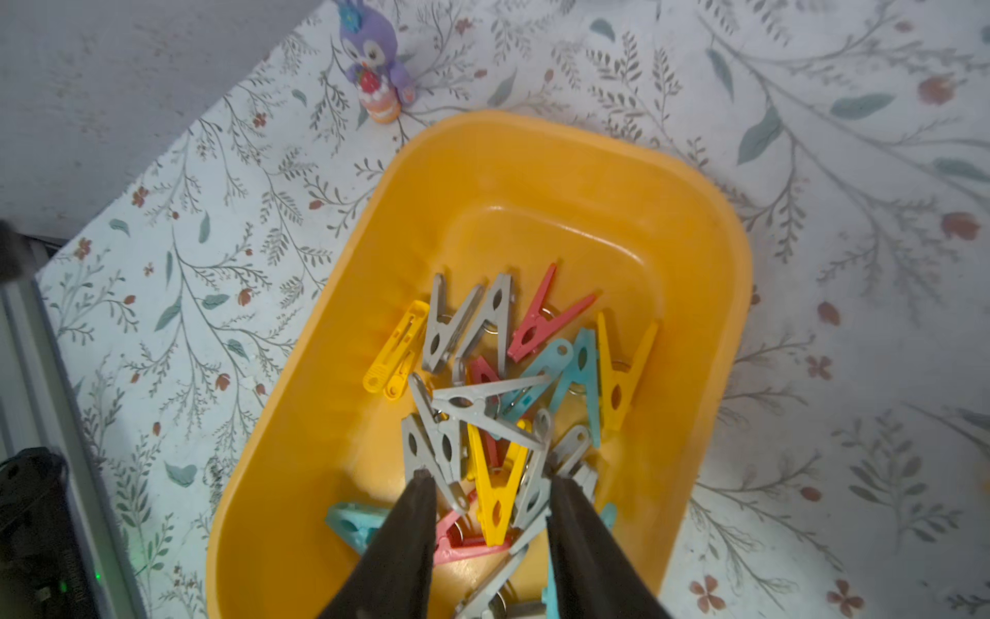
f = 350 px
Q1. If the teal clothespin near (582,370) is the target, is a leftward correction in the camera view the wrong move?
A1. yes

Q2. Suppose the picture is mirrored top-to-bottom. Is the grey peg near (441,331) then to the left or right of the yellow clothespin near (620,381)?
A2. left

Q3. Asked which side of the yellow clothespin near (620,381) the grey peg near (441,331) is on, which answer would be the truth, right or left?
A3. left

